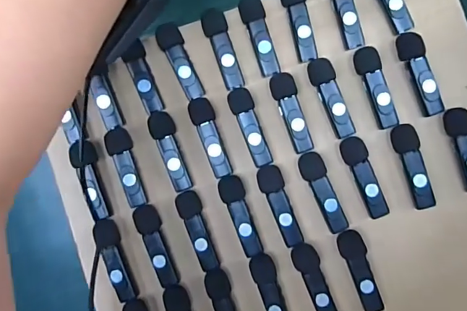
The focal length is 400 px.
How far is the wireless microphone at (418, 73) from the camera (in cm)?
31.0
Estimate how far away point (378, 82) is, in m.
0.30
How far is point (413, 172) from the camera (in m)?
0.30
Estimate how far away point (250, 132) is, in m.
0.31
